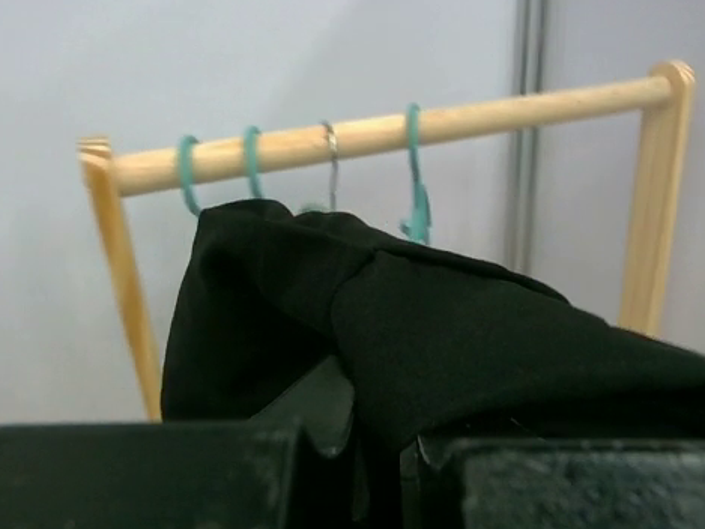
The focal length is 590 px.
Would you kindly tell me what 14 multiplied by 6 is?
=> It's 84.
How far does the spot at column 596, row 66 lie from the point of view of this shot?
=> about 70.3 cm
Is it the case that the spot at column 472, row 335 is closer to the camera than the spot at column 128, row 190?
=> yep
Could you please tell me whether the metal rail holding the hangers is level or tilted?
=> It's tilted, but it's wooden, not metal.
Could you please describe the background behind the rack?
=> Behind the rack is a plain, pale wall or panel with a grey vertical strip.
200 cm — is the spot at column 526, row 54 closer than that to the camera?
=> yep
Order the spot at column 583, row 38 and the spot at column 169, row 203 by distance to the camera: which is closest?
=> the spot at column 169, row 203
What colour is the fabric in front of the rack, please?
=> The fabric is black.
